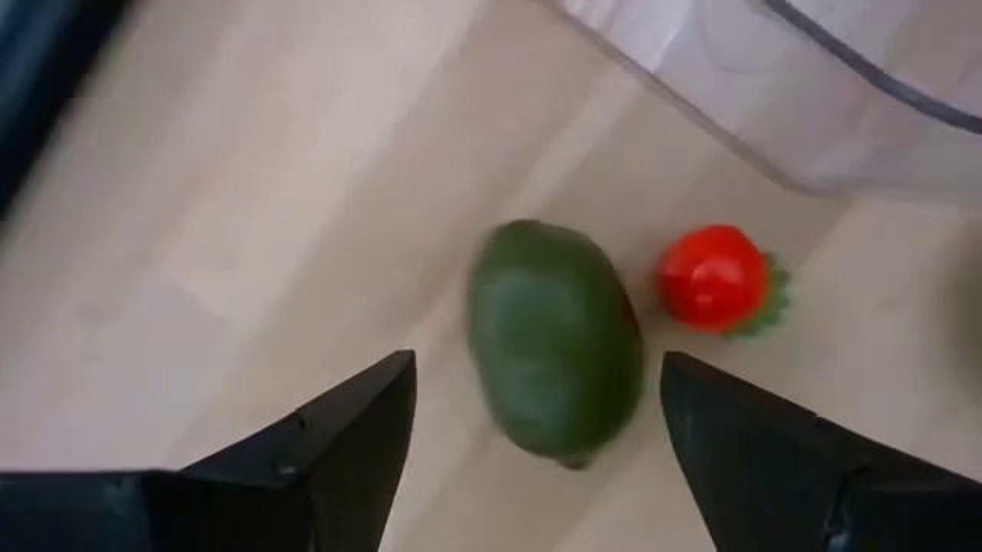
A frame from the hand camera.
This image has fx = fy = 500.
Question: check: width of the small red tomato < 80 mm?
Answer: yes

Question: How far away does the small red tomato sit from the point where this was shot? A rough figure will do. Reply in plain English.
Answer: The estimated depth of the small red tomato from the camera is 147 mm.

